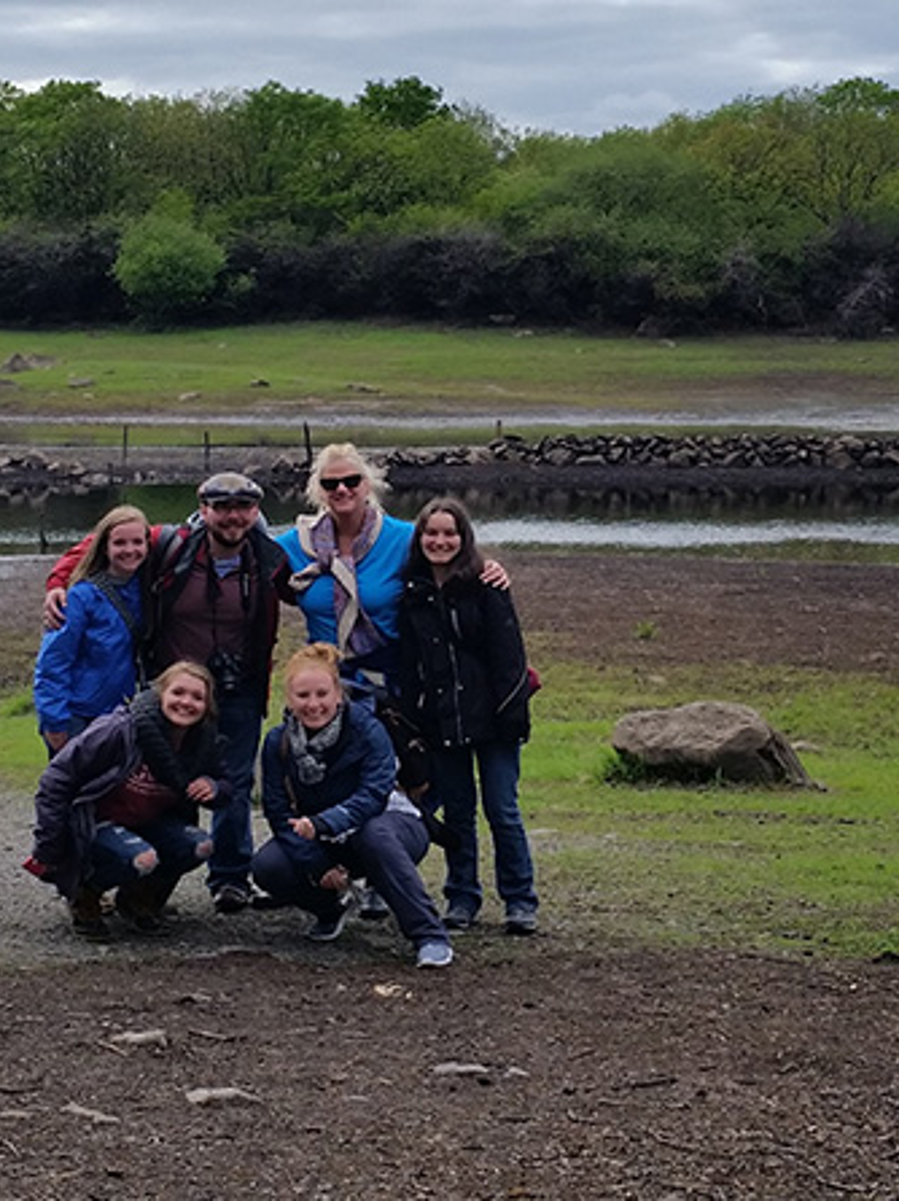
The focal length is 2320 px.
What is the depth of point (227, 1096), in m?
7.855
